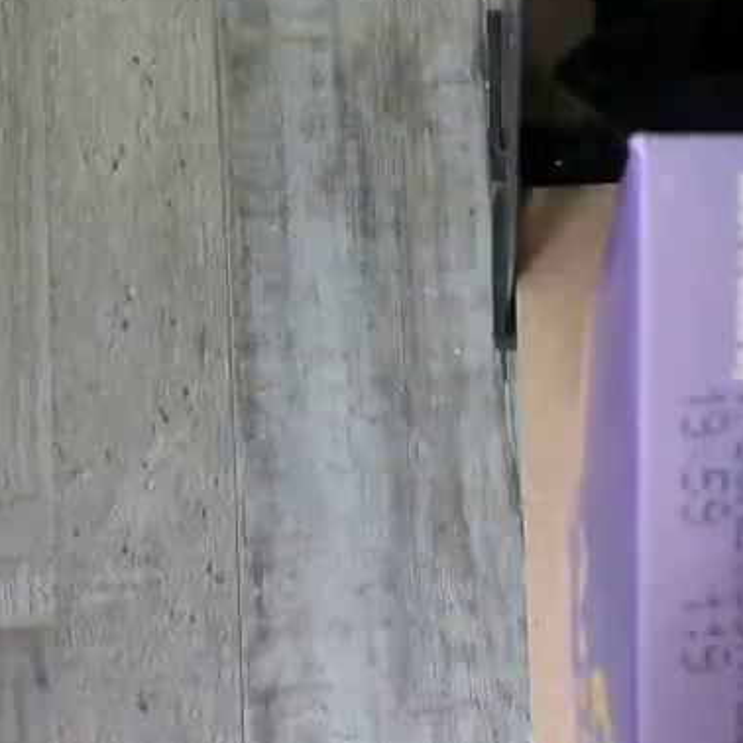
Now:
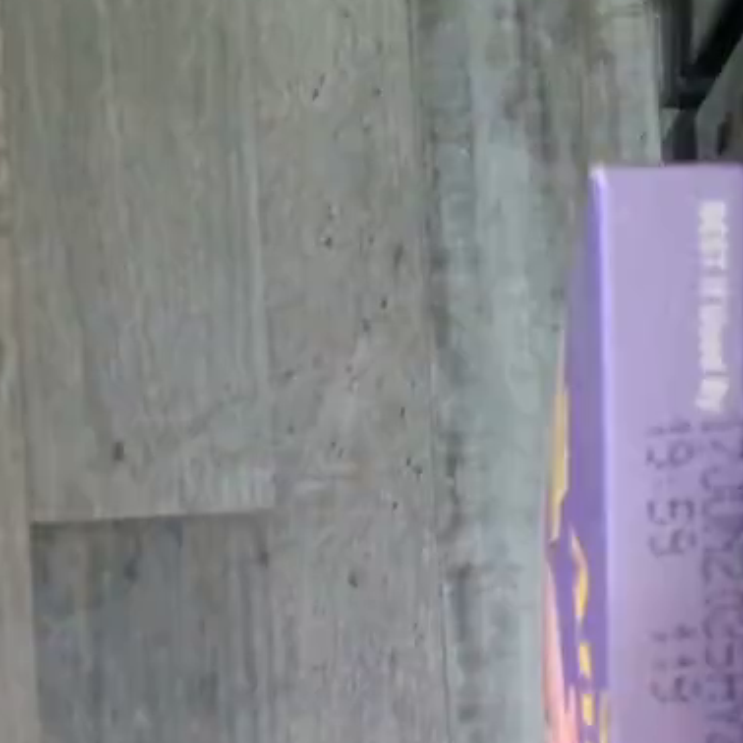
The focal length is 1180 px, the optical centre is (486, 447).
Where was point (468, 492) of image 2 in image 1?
[276, 603]
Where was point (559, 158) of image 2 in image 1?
[380, 235]
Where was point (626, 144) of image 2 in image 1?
[453, 220]
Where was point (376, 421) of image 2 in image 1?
[173, 523]
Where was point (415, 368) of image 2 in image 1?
[219, 464]
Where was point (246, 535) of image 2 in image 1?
[23, 653]
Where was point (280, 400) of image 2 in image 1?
[66, 499]
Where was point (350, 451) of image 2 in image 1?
[144, 557]
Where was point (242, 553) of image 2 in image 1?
[18, 673]
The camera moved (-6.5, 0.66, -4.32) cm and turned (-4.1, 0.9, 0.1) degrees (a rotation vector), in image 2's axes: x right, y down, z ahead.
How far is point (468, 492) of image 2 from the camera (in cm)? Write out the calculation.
In image 1: (276, 603)
Lens distortion: small
Corrected for the turn = (276, 603) rotated by (4.1, -0.9, -0.1) degrees = (259, 518)
Parallax in x = 259 - 468 = -209 px
Pixels from centre = 259 - 486 = -227 px
Depth = (focal length · move right - pixels from centre · move ahead) / parallax = (1180 · (-6.5) - (-227) · (-4.32)) / (-209) = (-7670 - 980.64) / (-209) = -8650.64 / (-209) = 41.4 cm
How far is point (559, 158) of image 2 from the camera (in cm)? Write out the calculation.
In image 1: (380, 235)
Lens distortion: small
Corrected for the turn = (380, 235) rotated by (4.1, -0.9, -0.1) degrees = (359, 146)
Parallax in x = 359 - 559 = -200 px
Pixels from centre = 359 - 486 = -127 px
Depth = (focal length · move right - pixels from centre · move ahead) / parallax = (1180 · (-6.5) - (-127) · (-4.32)) / (-200) = (-7670 - 548.64) / (-200) = -8218.64 / (-200) = 41.1 cm
